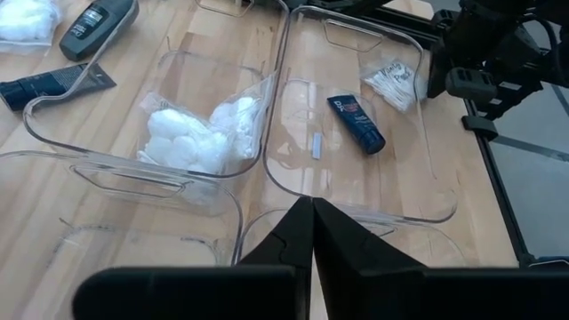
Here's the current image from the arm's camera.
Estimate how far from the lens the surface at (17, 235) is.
25.1 centimeters.
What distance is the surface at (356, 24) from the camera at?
52.6 centimeters.
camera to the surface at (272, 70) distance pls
43.0 centimeters.
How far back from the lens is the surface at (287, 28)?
48.9 centimeters.
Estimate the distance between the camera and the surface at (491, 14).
33.1 centimeters.
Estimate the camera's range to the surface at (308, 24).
50.9 centimeters.
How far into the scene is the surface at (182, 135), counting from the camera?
26.3 centimeters.
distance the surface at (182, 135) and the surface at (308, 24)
35.6 centimeters.
